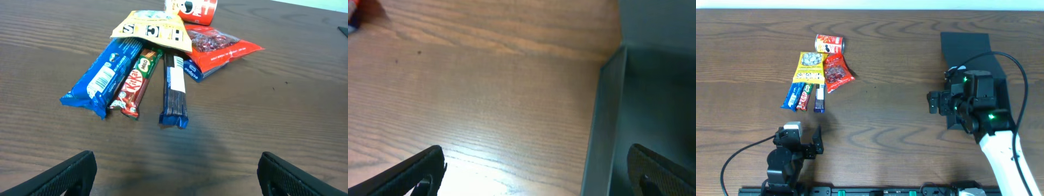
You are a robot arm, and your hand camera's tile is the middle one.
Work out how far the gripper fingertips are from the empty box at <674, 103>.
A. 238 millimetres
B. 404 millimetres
A
